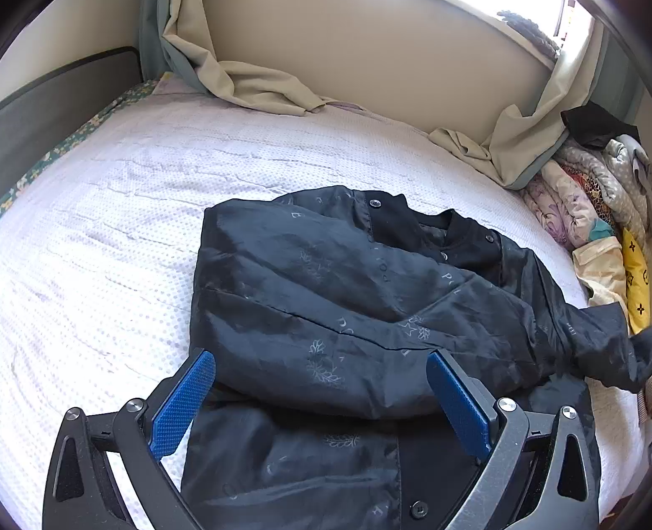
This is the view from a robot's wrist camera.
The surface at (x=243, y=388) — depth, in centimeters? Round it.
14 cm
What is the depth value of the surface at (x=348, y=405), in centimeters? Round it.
14 cm
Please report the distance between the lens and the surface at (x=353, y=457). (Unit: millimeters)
138 mm
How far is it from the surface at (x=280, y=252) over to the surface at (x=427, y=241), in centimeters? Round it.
19 cm
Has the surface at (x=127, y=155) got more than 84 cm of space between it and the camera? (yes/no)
No
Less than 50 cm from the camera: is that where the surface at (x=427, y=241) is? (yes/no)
Yes
